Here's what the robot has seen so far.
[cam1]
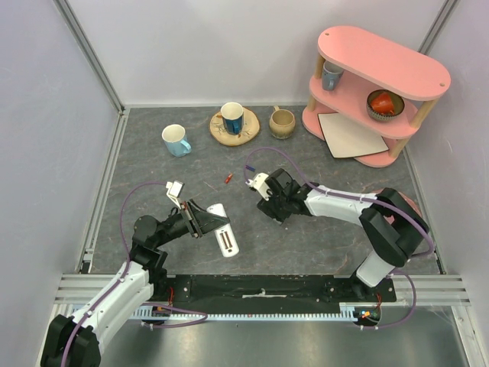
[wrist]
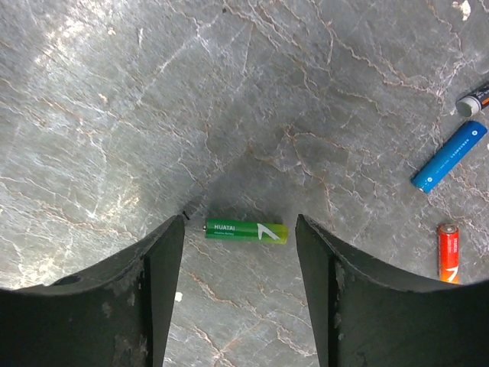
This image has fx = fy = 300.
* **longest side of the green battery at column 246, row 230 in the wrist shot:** 4 centimeters
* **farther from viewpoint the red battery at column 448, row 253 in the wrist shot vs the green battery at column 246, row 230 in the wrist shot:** the red battery
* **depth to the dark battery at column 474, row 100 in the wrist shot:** 14 centimeters
